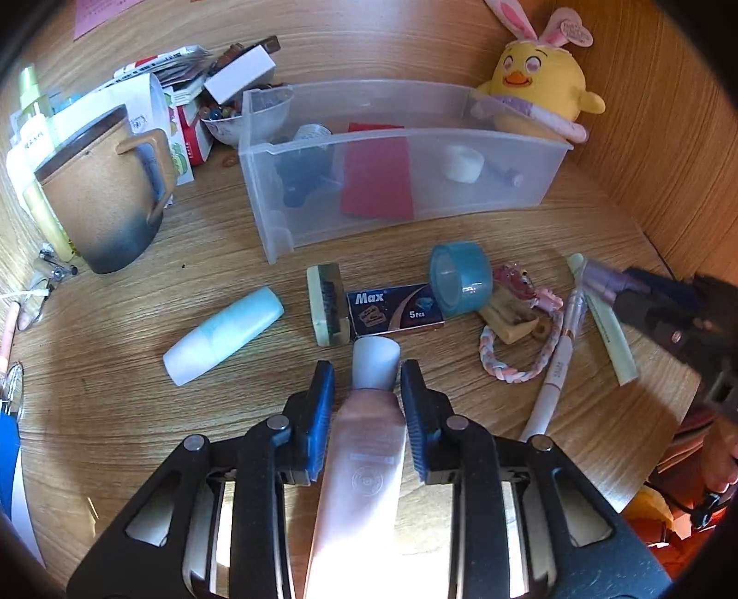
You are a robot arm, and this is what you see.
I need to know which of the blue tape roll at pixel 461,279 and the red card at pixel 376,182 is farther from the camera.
The red card.
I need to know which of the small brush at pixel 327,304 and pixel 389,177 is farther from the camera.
Pixel 389,177.
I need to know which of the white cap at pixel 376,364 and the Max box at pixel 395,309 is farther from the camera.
The Max box.
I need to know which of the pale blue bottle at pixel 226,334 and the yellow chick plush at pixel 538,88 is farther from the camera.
The yellow chick plush.
